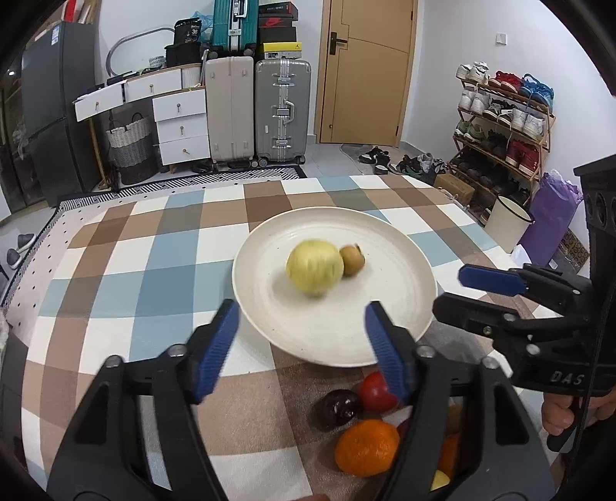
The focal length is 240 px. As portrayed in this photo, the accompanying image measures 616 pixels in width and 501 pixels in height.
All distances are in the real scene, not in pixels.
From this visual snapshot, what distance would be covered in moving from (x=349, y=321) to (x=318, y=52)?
6.612 ft

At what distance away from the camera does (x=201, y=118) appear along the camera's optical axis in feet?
3.997

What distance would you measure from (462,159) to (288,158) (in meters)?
1.227

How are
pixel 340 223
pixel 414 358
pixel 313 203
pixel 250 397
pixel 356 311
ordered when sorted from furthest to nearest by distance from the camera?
pixel 313 203, pixel 340 223, pixel 356 311, pixel 250 397, pixel 414 358

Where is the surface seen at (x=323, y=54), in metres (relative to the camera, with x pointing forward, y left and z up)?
(1.460, -0.174, 1.506)

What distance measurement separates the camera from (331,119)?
1.871 m

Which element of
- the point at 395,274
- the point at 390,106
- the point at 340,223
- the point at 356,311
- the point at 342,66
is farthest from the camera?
the point at 390,106

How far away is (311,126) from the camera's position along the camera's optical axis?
1.890 metres

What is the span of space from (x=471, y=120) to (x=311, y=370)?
178.2 cm

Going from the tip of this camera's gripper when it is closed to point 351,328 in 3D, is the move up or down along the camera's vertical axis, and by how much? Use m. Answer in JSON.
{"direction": "down", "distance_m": 0.040}

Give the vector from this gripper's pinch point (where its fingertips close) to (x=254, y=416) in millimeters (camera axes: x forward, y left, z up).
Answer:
(2, 33, -90)

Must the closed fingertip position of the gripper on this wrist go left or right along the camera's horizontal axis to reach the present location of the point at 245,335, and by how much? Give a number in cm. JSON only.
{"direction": "left", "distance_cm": 4.7}

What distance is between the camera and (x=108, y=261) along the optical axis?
228 millimetres

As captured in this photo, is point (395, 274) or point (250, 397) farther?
point (395, 274)

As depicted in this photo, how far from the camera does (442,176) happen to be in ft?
4.043

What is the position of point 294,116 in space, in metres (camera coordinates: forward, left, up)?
(1.335, 0.043, 0.780)

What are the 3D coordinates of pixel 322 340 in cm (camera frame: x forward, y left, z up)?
(18.3, -1.7, -8.1)

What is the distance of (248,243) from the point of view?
236 millimetres

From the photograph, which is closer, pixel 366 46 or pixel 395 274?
pixel 395 274

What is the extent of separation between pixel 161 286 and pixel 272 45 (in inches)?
60.77

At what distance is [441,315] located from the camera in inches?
4.81

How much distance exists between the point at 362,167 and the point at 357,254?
1.538m

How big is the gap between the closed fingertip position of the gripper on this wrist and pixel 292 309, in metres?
0.080

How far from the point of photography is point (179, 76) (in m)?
0.995

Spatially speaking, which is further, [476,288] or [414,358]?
[476,288]

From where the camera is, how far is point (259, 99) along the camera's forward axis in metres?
1.230

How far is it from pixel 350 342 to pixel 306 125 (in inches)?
58.07
